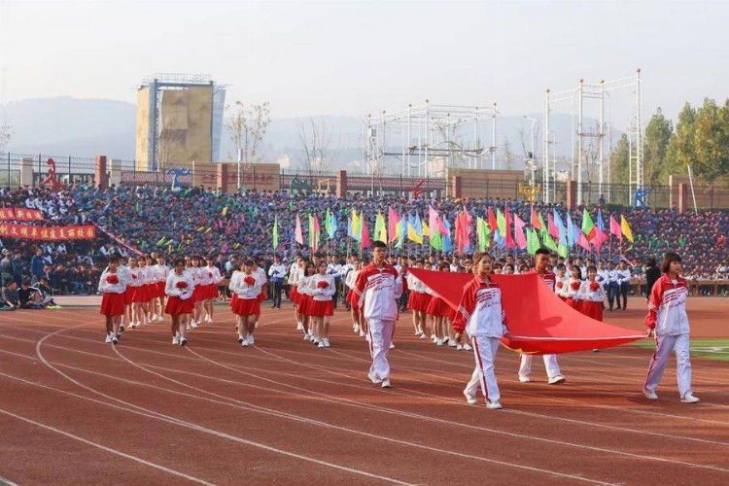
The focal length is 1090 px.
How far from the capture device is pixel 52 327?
2631 cm

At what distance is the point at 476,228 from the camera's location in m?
49.7

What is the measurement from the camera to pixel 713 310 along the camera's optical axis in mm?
37562

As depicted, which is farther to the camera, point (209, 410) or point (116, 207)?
point (116, 207)

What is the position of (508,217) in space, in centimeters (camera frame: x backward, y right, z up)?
(-4547, 600, 107)

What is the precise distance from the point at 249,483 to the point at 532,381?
8.21 m

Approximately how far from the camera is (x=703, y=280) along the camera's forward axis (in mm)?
49312

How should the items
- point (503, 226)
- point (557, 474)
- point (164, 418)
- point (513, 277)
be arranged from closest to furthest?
point (557, 474) → point (164, 418) → point (513, 277) → point (503, 226)

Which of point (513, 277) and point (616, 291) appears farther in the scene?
point (616, 291)

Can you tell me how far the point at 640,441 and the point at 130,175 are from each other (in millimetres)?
52552

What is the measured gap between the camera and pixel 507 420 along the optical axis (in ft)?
41.2

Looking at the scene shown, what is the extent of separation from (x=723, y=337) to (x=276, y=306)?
15.1m

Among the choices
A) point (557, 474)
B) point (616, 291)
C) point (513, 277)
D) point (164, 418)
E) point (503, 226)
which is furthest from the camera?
point (503, 226)

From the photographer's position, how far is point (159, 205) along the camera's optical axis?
152 feet

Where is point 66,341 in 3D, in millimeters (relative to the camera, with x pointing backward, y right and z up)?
(-22391, -6103, -2021)

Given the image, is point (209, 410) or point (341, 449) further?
point (209, 410)

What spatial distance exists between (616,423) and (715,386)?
4269mm

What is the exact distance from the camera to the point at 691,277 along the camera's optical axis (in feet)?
163

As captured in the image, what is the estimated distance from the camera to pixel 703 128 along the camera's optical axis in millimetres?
72625

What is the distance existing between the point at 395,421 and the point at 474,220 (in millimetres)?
39804

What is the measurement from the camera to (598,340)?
15.1m

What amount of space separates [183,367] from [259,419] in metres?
5.61

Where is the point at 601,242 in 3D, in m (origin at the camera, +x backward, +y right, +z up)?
(-45.84, 9.93, 0.02)
